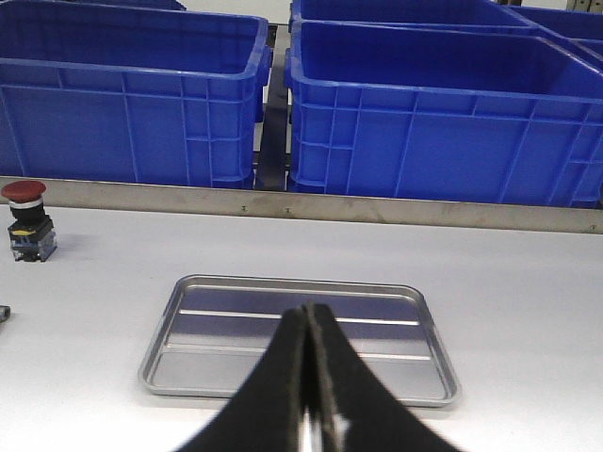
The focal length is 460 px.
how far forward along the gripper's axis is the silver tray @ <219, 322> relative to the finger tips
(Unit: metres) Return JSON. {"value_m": 0.248}
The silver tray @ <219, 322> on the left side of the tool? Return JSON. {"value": true}
